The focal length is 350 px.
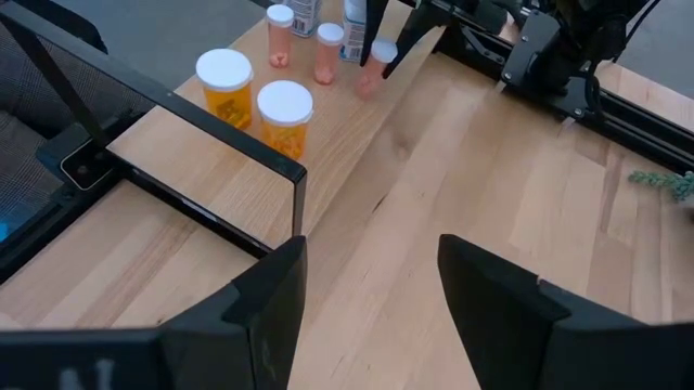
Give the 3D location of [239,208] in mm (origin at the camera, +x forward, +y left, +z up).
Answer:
(308, 95, -14)

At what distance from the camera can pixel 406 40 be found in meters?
0.336

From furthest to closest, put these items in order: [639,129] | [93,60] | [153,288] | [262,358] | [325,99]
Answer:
[639,129]
[325,99]
[153,288]
[93,60]
[262,358]

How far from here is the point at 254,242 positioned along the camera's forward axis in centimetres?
30.5

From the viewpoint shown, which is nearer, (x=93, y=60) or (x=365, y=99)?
(x=93, y=60)

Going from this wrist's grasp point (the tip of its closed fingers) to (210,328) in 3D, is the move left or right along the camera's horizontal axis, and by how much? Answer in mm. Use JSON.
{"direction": "left", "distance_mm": 33}

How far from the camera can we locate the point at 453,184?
0.419 metres

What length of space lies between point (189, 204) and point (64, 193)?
125 mm

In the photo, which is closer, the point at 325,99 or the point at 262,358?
the point at 262,358

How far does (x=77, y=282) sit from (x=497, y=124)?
506 mm

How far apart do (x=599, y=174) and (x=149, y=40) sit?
5.913 ft

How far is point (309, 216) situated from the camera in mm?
316

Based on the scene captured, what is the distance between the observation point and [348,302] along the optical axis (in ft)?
1.081

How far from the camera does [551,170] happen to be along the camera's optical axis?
1.497 feet

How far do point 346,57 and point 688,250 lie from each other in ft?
1.581

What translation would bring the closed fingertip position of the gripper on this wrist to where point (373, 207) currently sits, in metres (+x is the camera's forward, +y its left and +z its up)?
(0.276, -0.018, 0.002)

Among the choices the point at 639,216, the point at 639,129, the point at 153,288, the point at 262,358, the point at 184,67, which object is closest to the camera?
the point at 262,358

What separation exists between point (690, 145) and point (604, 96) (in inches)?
5.41

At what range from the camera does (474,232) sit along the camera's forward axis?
391 mm

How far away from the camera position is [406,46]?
0.339 metres

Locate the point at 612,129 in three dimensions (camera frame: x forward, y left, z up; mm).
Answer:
(495, -378, 90)

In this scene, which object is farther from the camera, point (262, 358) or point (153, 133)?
point (153, 133)

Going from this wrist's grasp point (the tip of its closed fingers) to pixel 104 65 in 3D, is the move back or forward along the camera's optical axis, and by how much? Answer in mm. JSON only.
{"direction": "forward", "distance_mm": 77}

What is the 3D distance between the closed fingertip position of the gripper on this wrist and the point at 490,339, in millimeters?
40

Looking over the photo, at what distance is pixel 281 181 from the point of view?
0.328 meters

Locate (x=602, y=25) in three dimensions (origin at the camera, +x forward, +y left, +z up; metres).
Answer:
(0.400, -0.294, 0.193)

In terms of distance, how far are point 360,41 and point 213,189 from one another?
9.09 inches
